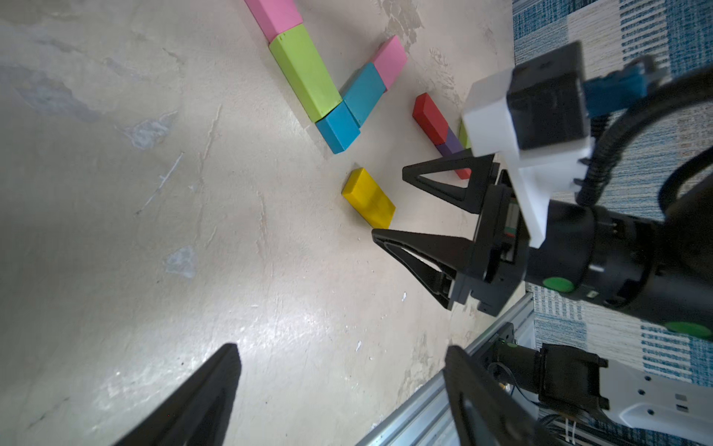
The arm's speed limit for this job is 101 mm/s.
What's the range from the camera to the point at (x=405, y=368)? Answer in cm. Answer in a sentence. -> The range from the camera to the point at (x=405, y=368) is 27.9 centimetres.
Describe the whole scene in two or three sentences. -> Several colourful blocks lie on a worn, pale tabletop, some of them placed end to end in a bent line. A robot arm with a black two-finger gripper reaches in from the right, near a yellow block. The dark fingers of the camera's own gripper show at the bottom edge, and a blue and white patterned fabric is visible on the right.
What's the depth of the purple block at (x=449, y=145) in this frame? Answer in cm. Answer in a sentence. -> The purple block at (x=449, y=145) appears at a camera distance of 33.7 centimetres.
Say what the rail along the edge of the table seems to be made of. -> Metal, probably aluminium.
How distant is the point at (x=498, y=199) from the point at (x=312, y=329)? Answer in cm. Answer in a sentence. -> The estimated distance from the point at (x=498, y=199) to the point at (x=312, y=329) is 16.9 centimetres.
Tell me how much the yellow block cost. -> I can't tell the yellow block's price from a photo.
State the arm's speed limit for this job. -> The arm's speed limit for this job is 101 mm/s.
